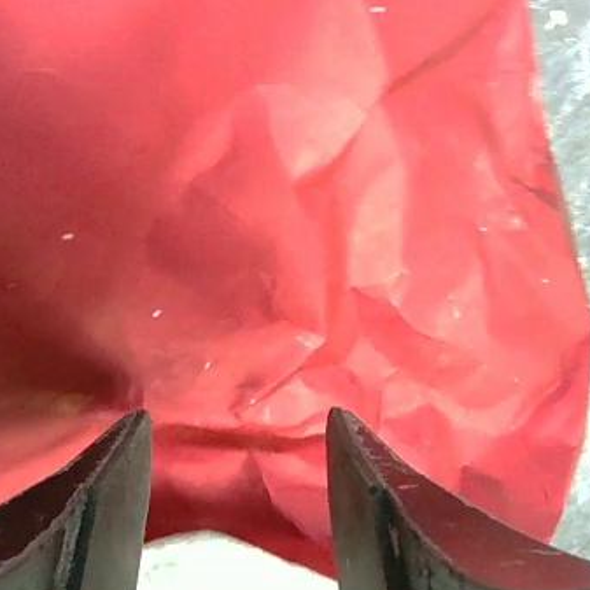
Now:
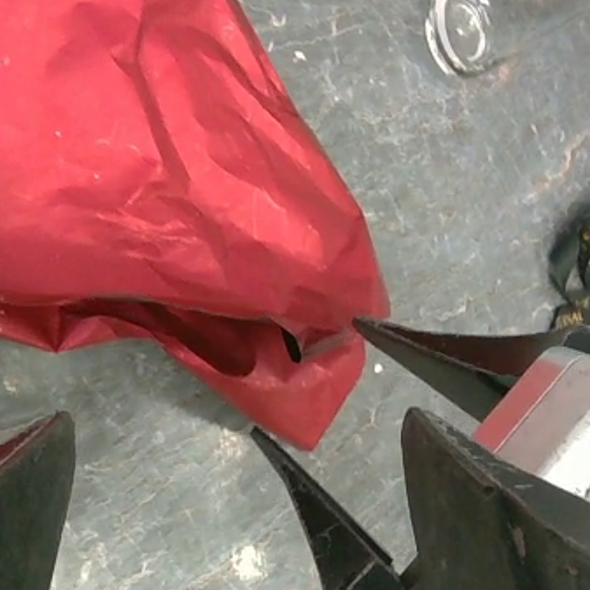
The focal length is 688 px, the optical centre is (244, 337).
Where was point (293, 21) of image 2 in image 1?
out of view
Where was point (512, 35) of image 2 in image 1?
out of view
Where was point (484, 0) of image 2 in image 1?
out of view
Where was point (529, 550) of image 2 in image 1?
on the gripper
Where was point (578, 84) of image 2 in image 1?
out of view
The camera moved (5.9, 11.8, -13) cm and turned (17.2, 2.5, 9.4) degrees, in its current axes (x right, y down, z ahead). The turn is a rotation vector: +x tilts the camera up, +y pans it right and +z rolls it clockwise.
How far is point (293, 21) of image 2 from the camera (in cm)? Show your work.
Match in image 1: out of view, so can't triangulate
Estimated depth ≈ 42.1 cm
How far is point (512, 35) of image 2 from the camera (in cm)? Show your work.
Match in image 1: out of view, so can't triangulate
Estimated depth ≈ 56.9 cm
